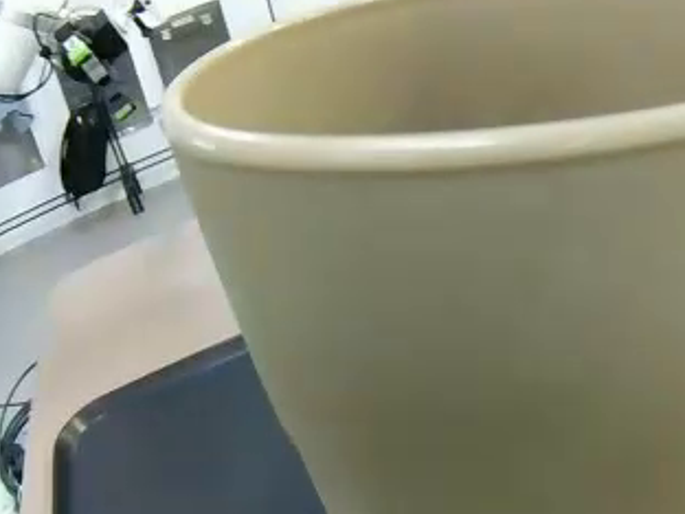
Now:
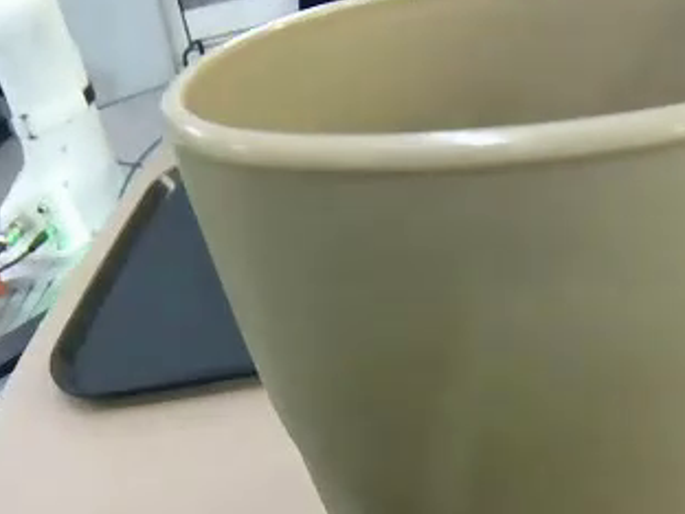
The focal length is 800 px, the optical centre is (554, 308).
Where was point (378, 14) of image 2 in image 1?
moved
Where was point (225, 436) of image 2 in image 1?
out of view
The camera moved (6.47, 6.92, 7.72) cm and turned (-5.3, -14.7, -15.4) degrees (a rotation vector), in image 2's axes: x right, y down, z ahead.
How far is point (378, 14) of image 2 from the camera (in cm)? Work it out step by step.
Match in image 1: it moved, so can't triangulate
Estimated depth ≈ 11.2 cm
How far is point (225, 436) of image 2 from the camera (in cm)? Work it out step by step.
Match in image 1: out of view, so can't triangulate
Estimated depth ≈ 38.8 cm
